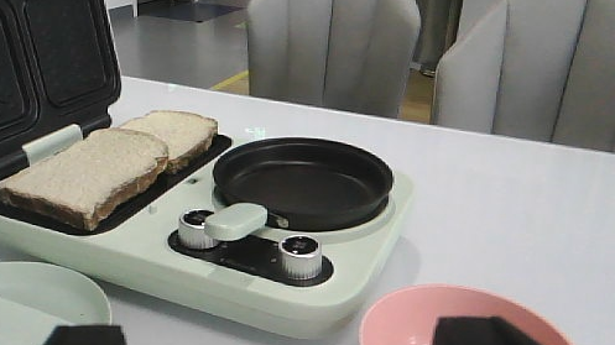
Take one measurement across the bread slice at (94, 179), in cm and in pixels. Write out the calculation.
Actual span ≈ 13.2 cm
Edges: (36, 211), (162, 142)
Apparent span = sqrt((162 - 36)^2 + (211 - 142)^2) = 144 px
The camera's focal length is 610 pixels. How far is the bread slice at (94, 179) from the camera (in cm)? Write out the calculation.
Distance = focal length * actual span / apparent span = 610 * 13.2 / 144 = 55.9 cm
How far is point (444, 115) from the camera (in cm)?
125.0
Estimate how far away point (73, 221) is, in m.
0.490
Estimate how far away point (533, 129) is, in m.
1.274
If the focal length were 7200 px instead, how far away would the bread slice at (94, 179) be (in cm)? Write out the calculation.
Distance = focal length * actual span / apparent span = 7200 * 13.2 / 144 = 660.0 cm
